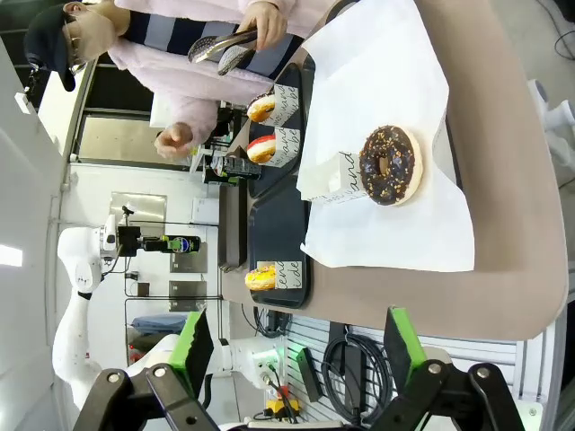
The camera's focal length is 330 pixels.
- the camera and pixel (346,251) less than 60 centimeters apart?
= Yes
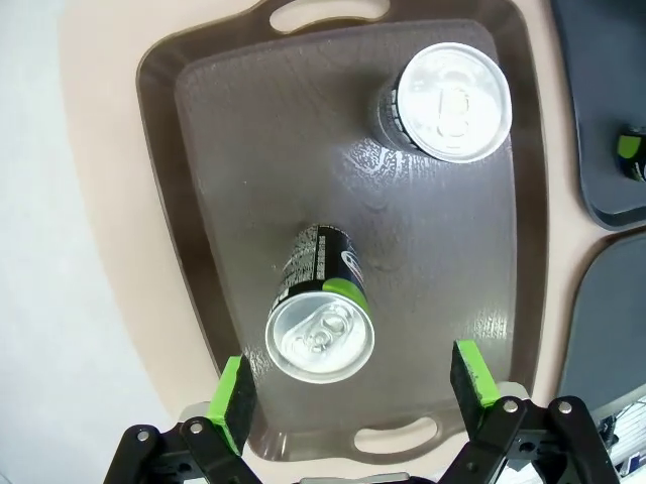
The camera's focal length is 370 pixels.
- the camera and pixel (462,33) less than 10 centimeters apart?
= No
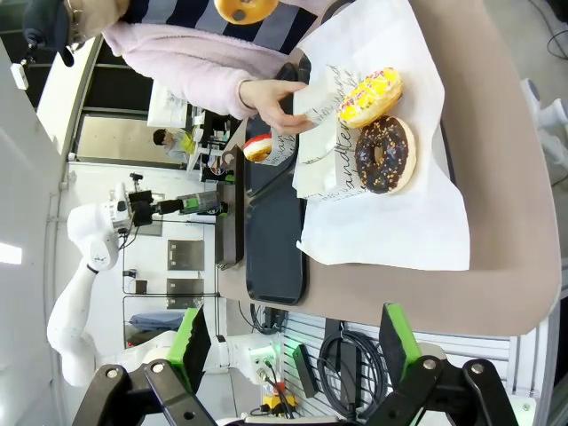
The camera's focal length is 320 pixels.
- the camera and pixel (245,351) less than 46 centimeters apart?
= No
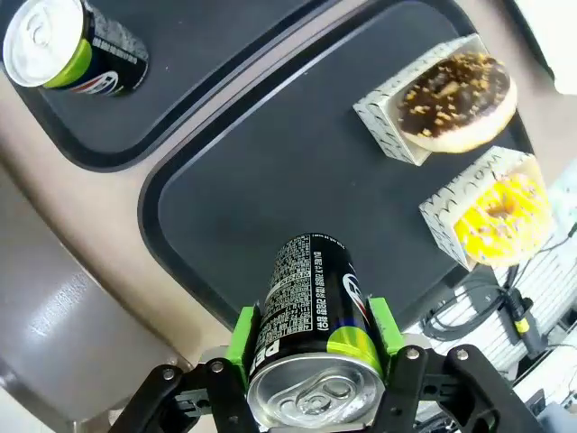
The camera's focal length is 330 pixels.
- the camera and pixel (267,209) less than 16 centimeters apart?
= No
